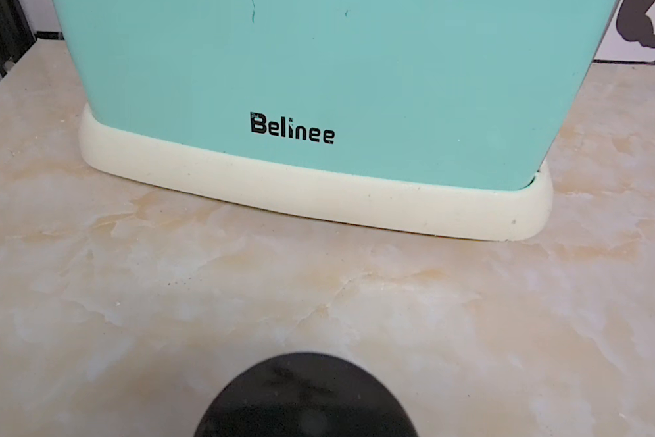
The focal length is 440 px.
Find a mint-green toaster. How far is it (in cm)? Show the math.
Position in the image: (334, 15)
Edges: (67, 41), (599, 41)
Span in pixels = 599 - 67 = 532 px
True span: about 23.0 cm
Distance from the camera = focal length * true span / span in pixels = 440 * 23.0 / 532 = 19.0 cm
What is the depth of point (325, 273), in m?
0.23
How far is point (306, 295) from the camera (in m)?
0.22
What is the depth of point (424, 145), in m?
0.20
